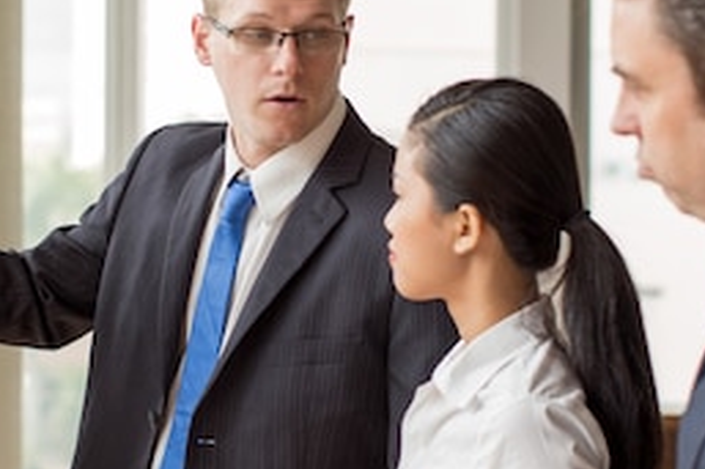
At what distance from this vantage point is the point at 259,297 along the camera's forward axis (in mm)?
2221

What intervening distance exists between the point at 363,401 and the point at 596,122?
353 cm

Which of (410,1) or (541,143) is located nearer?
(541,143)

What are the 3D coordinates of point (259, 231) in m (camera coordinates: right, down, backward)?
(-0.12, 0.00, -2.30)

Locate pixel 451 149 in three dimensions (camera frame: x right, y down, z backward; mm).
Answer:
(101, -88, -1883)

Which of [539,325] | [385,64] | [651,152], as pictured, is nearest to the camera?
[651,152]

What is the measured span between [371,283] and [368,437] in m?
0.19

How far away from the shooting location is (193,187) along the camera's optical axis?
94.7 inches

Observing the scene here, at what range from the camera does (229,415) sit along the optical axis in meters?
2.20

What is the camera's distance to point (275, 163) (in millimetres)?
2301

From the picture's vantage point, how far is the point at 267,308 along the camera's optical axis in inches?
87.2

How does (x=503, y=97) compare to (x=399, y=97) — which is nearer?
(x=503, y=97)

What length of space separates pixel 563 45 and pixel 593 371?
373cm

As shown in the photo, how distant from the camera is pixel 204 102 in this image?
18.3ft

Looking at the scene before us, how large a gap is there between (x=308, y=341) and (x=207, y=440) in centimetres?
17

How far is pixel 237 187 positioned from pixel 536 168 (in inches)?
22.5

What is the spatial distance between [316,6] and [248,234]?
11.9 inches

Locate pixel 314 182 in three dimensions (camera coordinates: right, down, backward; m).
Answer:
(-0.05, -0.07, -2.29)

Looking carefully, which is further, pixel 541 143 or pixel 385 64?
pixel 385 64

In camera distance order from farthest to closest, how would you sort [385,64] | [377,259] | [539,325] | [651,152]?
[385,64] > [377,259] > [539,325] > [651,152]

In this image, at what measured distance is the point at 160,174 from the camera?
2486 mm

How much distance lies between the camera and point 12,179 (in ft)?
14.3

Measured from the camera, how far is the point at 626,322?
72.9 inches
